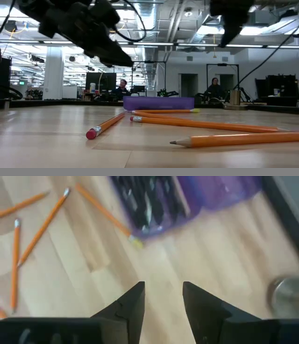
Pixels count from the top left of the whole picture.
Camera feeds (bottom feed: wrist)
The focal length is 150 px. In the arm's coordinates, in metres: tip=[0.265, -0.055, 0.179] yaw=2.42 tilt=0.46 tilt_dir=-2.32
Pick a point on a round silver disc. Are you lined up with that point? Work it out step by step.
Round silver disc: pixel (286, 292)
Spot straight below the gripper: (154, 280)
Gap right in the picture ≈ 0.250 m
Gap up in the picture ≈ -0.024 m
Picture right, in the arm's axes = (cos(yaw), sin(yaw)) = (cos(2.42), sin(2.42)) = (-0.751, 0.661)
Picture up, in the arm's axes = (-sin(yaw), cos(yaw)) = (-0.661, -0.751)
Move = gap right · picture right + gap up · picture up = 0.250 · (-0.751, 0.661) + (-0.024) · (-0.661, -0.751) = (-0.172, 0.183) m
New position = tip + move = (0.265, -0.055) + (-0.172, 0.183) = (0.093, 0.128) m
Distance to move = √((-0.172)² + 0.183²) = 0.251 m
Lined up (within 0.02 m)? 0.251 ≥ 0.02, so no
